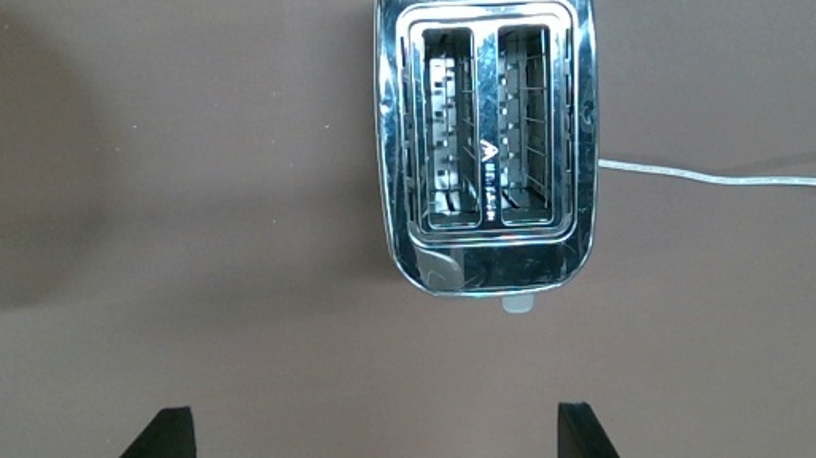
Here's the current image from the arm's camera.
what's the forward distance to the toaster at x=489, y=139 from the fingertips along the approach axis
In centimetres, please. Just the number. 27.8
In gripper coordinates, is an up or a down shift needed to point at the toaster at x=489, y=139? up
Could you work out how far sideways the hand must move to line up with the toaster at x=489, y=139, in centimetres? right: 6.4
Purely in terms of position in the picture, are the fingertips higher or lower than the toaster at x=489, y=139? lower
